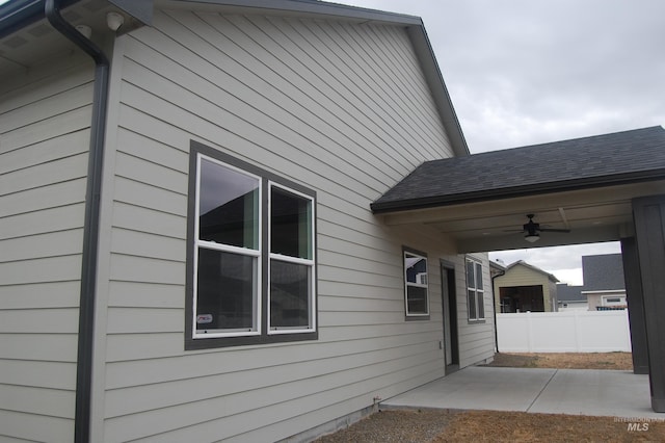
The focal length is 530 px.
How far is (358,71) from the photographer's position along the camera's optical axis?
778 cm

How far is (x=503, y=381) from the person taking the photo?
9.37 meters

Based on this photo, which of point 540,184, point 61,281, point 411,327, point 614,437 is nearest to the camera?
point 61,281

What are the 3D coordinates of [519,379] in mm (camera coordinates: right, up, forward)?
(3398, -2868, 9602)

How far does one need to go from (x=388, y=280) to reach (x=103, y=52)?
525 cm

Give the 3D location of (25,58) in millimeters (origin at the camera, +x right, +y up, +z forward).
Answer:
(-2276, 1205, 3906)

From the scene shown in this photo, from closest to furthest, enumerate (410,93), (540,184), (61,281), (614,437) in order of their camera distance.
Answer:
(61,281) < (614,437) < (540,184) < (410,93)

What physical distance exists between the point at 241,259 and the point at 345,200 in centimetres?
237

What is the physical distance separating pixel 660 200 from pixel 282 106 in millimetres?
4566

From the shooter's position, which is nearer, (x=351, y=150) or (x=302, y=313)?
(x=302, y=313)

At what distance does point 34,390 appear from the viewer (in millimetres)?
3379

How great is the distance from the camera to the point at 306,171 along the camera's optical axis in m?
5.84

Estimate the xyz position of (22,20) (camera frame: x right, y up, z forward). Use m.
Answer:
(-1.98, 1.28, 3.36)

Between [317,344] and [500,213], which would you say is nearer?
[317,344]

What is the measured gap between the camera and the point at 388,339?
24.8ft

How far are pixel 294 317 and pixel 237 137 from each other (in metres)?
1.91

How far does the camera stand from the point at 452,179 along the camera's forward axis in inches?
319

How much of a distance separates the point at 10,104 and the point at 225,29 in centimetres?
191

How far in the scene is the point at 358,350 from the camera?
6609 millimetres

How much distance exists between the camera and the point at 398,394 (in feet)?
25.3

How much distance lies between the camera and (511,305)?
35.0 meters

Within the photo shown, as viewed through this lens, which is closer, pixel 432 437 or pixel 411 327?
pixel 432 437

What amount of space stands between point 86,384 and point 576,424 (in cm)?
507
